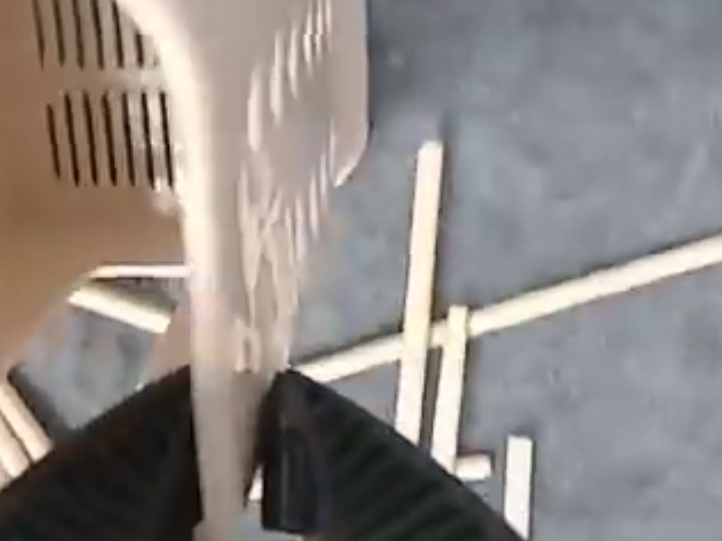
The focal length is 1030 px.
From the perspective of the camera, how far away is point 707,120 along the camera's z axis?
23.7 centimetres

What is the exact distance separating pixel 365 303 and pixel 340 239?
17mm

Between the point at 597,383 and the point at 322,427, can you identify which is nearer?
the point at 322,427

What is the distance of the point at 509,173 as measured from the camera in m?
0.243

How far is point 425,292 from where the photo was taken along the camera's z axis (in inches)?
9.77

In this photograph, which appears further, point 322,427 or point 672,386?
point 672,386

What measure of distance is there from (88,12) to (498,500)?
0.493ft

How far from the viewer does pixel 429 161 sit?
0.245 m

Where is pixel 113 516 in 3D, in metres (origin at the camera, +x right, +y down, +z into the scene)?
(-0.024, 0.024, 0.100)

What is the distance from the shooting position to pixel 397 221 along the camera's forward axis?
24.8 cm

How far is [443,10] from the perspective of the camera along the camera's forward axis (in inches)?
9.47

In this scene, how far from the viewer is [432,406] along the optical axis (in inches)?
9.92

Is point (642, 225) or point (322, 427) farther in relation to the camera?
point (642, 225)

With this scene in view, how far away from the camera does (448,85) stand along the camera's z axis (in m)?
0.242

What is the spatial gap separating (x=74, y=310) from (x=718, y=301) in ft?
0.510

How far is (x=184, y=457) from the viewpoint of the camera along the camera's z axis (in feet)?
0.362

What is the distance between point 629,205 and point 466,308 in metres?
0.044

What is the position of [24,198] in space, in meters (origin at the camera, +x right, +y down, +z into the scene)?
(-0.080, -0.017, 0.242)

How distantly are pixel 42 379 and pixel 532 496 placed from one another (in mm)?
126

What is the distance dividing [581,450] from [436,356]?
40 millimetres

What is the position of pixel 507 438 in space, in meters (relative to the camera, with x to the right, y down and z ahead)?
(0.035, 0.040, 0.250)
